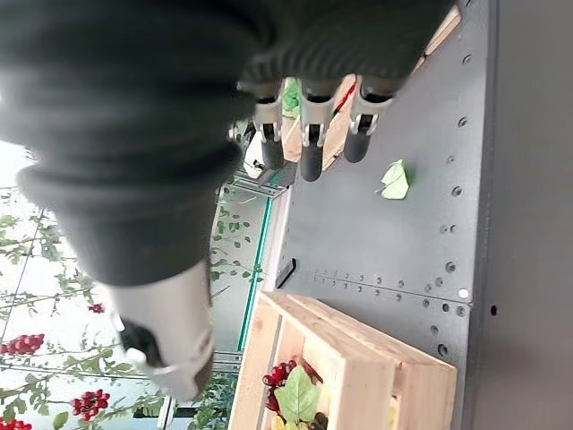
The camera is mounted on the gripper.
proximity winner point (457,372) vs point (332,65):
point (332,65)
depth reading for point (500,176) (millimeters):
342
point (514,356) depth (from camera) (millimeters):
317
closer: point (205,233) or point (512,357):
point (205,233)
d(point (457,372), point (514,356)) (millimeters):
79
